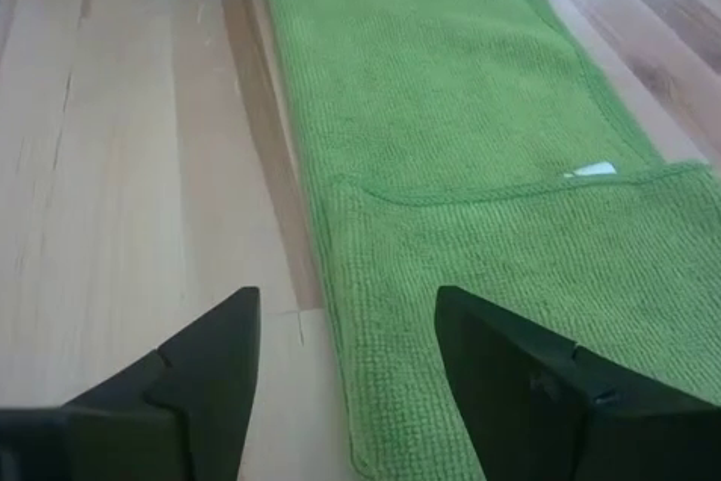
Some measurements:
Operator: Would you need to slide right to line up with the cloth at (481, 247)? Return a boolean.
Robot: true
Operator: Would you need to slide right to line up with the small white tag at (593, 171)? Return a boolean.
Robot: true
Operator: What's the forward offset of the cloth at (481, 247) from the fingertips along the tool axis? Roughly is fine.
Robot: It's 0.06 m.
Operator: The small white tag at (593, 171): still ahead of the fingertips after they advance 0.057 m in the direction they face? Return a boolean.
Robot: true
